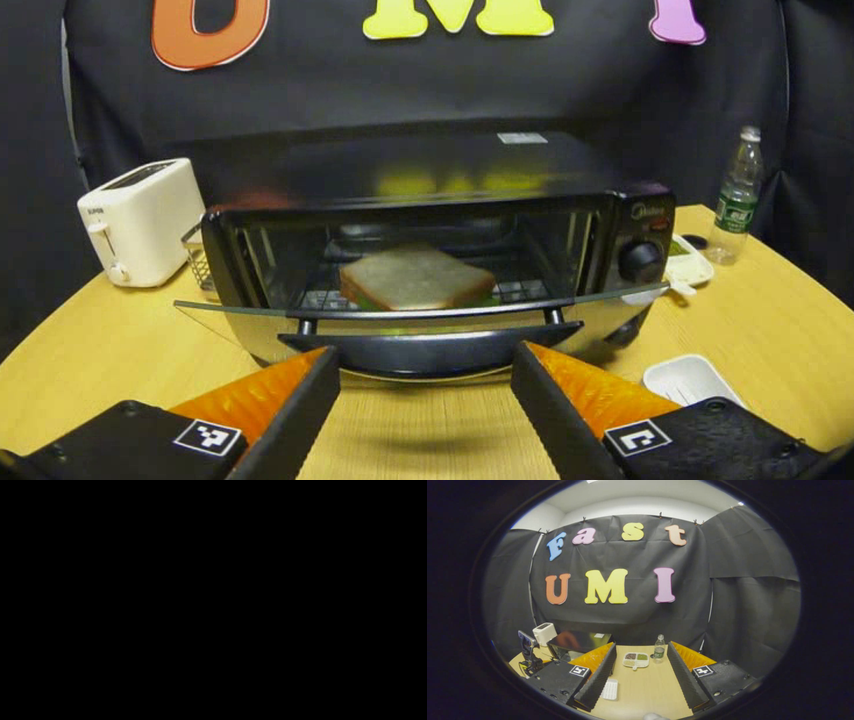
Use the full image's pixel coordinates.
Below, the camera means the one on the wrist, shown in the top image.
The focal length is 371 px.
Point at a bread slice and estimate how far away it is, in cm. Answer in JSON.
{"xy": [414, 278], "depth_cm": 30.1}
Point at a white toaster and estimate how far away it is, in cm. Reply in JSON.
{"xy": [143, 221], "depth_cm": 37.1}
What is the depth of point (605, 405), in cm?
8.6
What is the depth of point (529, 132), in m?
0.594
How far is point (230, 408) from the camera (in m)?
0.083
